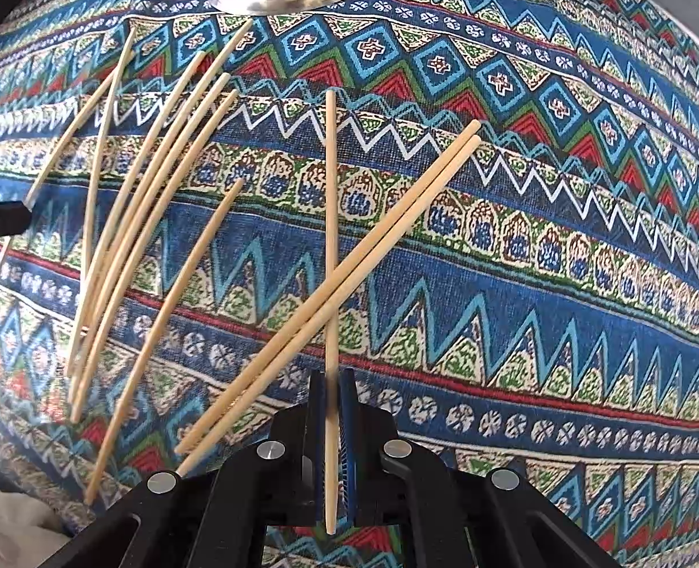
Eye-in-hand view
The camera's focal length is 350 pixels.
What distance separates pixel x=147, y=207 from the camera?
~15cm.
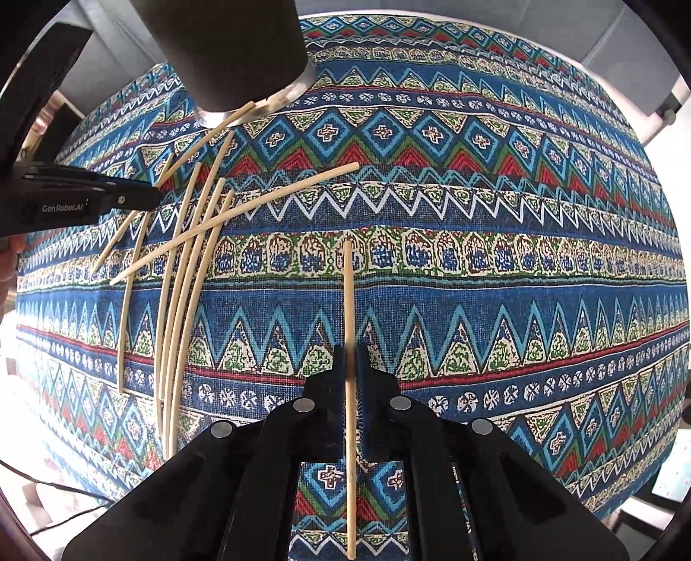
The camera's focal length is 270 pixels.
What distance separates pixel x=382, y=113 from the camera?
~16cm.
